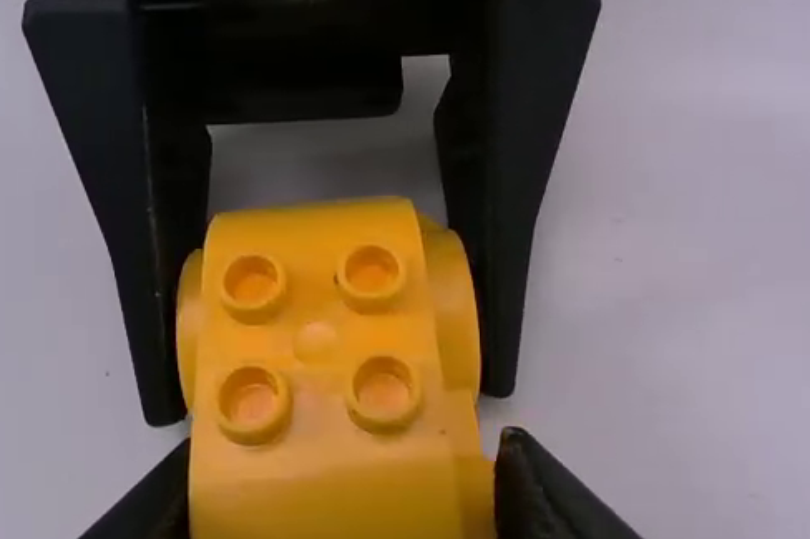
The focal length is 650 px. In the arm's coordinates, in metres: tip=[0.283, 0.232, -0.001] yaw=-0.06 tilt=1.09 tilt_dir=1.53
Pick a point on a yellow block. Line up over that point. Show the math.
Yellow block: pixel (341, 480)
Where the gripper would land: (357, 468)
Error right in the image ≈ -0.002 m
Error up in the image ≈ -0.003 m
Image right, in the arm's axes = (cos(yaw), sin(yaw)) = (cos(-0.06), sin(-0.06)) = (0.998, -0.060)
Image up, in the arm's axes = (-sin(yaw), cos(yaw)) = (0.060, 0.998)
Move = error right × image right + error up × image up = -0.002 × (0.998, -0.060) + (-0.003) × (0.060, 0.998) = (-0.002, -0.003) m
New position = tip + move = (0.283, 0.232) + (-0.002, -0.003) = (0.281, 0.229) m
Distance to move = √((-0.002)² + (-0.003)²) = 0.004 m
Already lined up (within 0.02 m)? 0.004 < 0.02, so yes
